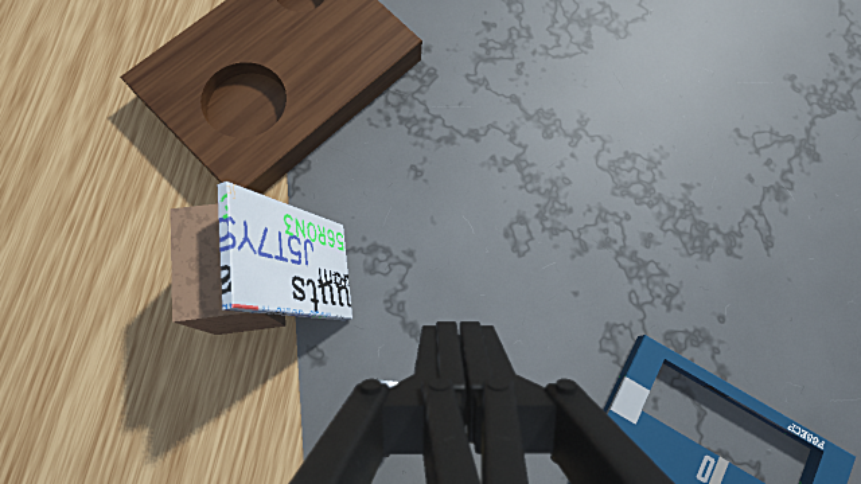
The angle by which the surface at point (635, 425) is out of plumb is 90°.
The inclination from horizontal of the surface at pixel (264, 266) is 63°.
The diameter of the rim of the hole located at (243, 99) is 41 millimetres.
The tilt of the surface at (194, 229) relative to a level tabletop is 0°.
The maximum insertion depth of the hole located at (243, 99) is 10 millimetres.
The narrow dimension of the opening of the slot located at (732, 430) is 26 millimetres.
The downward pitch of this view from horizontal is 75°.
